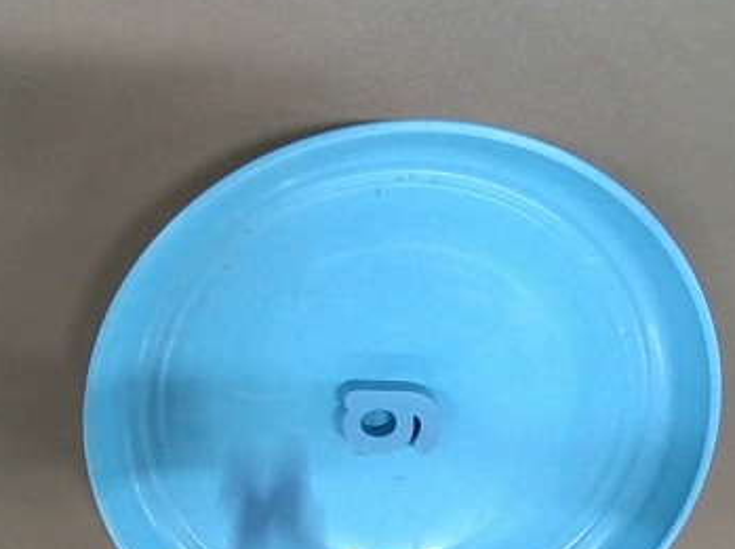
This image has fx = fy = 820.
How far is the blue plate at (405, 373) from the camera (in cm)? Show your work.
True size ~ 19.6 cm
Edge pixels: (85, 403), (719, 403)
Size in the image = 719 - 85 = 634 px
Depth = focal length * true size / size in the image = 820 * 19.6 / 634 = 25.4 cm
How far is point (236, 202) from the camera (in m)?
0.231
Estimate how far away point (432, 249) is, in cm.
25.1
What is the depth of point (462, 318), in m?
0.262
